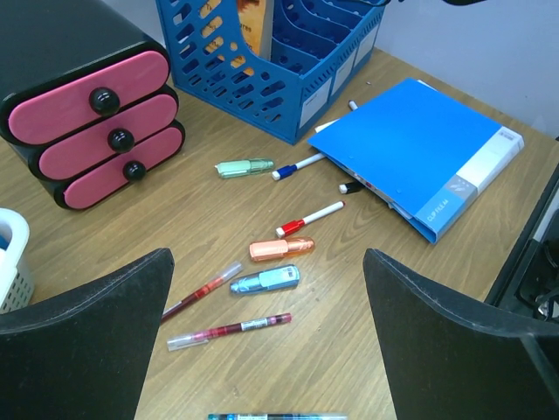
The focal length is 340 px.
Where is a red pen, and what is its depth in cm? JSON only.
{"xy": [201, 337], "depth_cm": 38.1}
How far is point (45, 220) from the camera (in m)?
0.46
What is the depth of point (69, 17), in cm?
39.3
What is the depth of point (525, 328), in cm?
6.4
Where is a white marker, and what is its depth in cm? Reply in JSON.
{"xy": [290, 227], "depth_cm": 46.3}
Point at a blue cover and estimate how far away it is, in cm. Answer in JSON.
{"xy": [408, 140], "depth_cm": 55.1}
